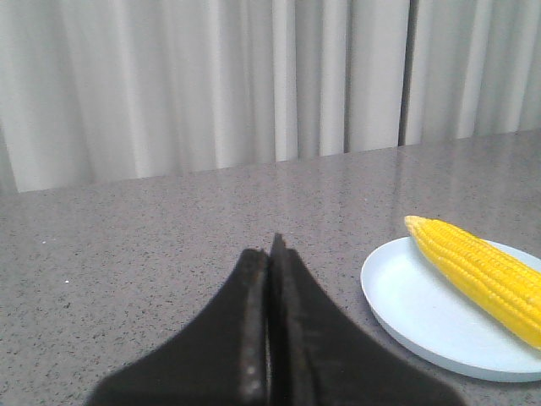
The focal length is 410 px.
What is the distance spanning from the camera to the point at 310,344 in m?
0.07

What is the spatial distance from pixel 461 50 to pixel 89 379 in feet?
2.61

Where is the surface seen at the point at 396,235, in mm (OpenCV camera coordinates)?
(147, 60, 486)

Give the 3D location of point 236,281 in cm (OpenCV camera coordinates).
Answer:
(-0.8, 2.3, 9.8)

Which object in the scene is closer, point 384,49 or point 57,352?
point 57,352

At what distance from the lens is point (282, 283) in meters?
0.10

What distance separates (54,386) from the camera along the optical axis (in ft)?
0.99

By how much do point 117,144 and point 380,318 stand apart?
515mm

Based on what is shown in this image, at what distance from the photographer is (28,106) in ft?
2.01

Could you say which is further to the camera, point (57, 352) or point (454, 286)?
point (454, 286)

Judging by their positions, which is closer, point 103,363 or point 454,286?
point 103,363

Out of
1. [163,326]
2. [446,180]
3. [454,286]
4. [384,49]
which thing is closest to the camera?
[163,326]

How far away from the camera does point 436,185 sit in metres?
0.62

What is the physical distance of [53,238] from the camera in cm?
50.8

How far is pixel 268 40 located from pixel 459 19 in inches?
14.34

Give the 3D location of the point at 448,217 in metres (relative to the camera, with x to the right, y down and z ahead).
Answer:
(0.223, 0.042, 0.524)

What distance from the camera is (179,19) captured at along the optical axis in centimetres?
64.7

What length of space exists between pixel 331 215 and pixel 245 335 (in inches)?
18.67

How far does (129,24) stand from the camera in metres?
0.61

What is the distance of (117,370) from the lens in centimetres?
31.6

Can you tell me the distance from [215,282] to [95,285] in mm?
120

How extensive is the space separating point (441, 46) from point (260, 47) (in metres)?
0.35

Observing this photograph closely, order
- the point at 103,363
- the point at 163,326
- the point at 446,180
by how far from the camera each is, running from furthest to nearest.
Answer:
1. the point at 446,180
2. the point at 163,326
3. the point at 103,363
